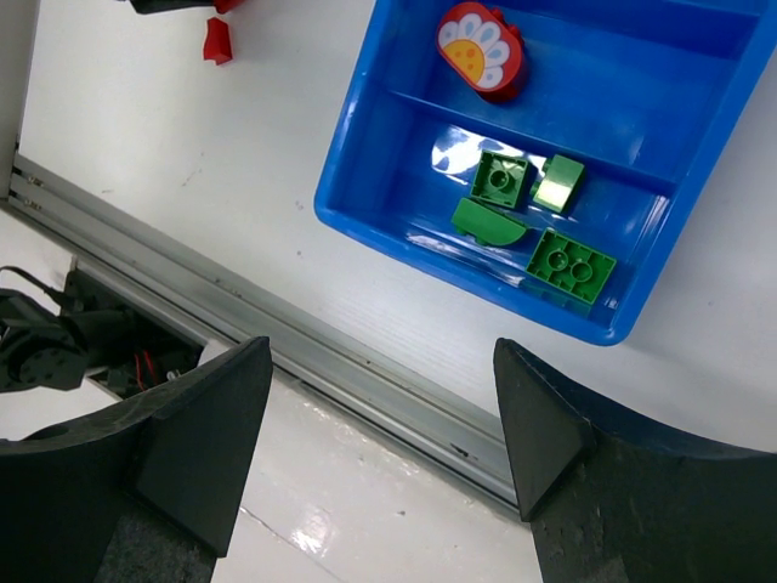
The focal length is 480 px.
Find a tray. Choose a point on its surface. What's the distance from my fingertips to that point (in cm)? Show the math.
Where the fingertips would meet: pixel (380, 349), depth ≈ 14.9 cm
Tray: pixel (637, 90), depth ≈ 29.3 cm
Forward = object depth - fingertip depth = 29.3 - 14.9 = 14.4 cm
Right of the fingertips ≈ 15.4 cm
Down from the fingertips ≈ -14.2 cm
Total distance = √(forward² + right² + down²) = √(14.4² + 15.4² + (-14.2)²) = 25.4 cm
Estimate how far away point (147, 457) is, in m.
0.079
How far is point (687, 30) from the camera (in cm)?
26.0
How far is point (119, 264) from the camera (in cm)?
51.1
